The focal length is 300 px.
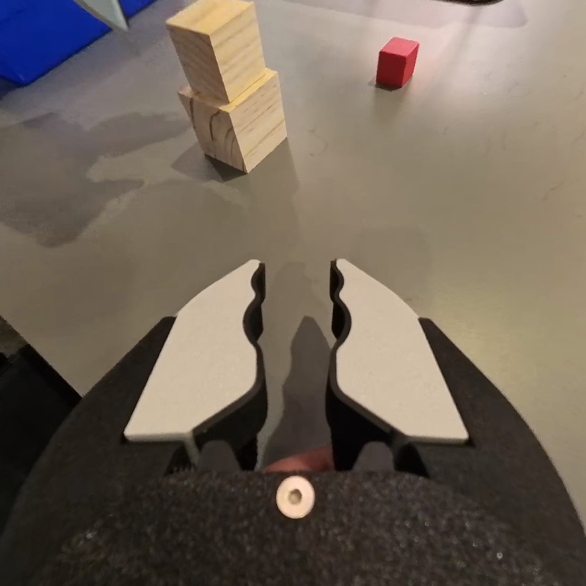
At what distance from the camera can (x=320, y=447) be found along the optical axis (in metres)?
0.15

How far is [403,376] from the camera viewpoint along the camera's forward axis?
7.5cm

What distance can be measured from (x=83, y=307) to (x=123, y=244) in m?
0.05

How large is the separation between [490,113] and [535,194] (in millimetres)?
87

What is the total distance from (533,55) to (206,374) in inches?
14.96

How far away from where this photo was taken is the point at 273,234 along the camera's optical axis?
21.0cm

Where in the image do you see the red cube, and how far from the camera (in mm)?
(396, 61), 250 mm

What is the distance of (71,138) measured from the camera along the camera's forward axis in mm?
290

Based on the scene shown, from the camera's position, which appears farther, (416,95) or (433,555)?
(416,95)

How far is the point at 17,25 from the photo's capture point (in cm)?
31.5

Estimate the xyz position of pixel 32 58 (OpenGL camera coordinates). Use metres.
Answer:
(-0.288, 0.259, -0.338)

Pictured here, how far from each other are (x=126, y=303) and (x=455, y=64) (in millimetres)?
342

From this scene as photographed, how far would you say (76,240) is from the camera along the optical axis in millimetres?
230

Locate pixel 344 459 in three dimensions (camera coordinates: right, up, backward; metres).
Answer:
(0.024, -0.078, -0.143)

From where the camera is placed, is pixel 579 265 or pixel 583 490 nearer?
pixel 583 490

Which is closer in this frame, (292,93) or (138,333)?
(138,333)

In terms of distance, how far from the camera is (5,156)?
0.29 metres

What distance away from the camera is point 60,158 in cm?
27.8
